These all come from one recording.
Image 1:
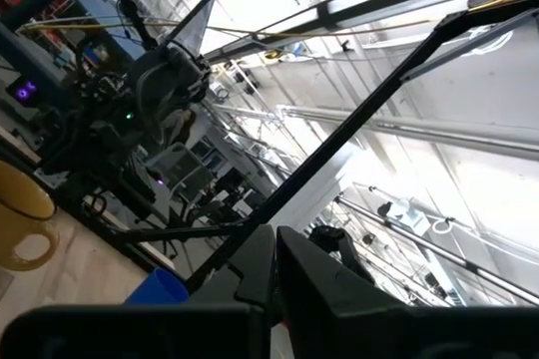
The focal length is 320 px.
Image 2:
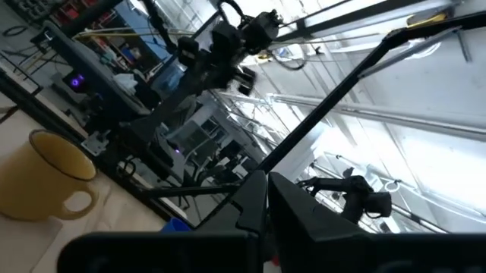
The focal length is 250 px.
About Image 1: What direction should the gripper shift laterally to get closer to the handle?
left
